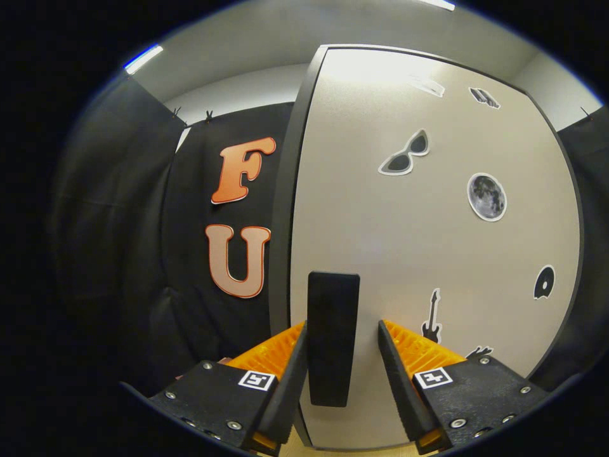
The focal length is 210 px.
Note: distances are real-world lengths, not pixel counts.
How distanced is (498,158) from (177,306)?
43.12 inches

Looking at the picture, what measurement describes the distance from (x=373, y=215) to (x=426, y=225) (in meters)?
0.042

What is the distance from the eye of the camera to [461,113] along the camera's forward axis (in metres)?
0.136

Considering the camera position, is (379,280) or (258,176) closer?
(379,280)

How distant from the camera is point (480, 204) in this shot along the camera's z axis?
4.94 inches

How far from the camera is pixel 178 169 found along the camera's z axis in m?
0.857

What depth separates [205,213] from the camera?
0.801 metres

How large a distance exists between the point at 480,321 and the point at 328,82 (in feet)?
1.014

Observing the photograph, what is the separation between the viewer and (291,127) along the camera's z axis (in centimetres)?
16.5

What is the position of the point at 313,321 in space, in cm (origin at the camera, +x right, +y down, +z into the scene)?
(0.3, 6.6, 11.8)

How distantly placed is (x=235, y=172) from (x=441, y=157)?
30.87 inches

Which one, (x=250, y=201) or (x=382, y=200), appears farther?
(x=250, y=201)

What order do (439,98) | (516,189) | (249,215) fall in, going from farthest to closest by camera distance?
(249,215) → (439,98) → (516,189)

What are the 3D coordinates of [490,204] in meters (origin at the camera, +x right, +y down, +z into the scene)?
(0.156, -0.027, 0.123)

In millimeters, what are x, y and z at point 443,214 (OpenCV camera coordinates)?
(106, -13, 134)

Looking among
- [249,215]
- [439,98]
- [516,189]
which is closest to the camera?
[516,189]

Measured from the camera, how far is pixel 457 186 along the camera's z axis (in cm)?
13.3

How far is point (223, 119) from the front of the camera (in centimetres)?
88.7

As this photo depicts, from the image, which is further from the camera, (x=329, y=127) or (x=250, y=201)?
(x=250, y=201)

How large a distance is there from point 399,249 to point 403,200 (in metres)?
0.043

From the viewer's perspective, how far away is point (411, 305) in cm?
13.1

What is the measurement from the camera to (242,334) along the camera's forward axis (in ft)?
2.313

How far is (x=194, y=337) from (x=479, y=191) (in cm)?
108.6
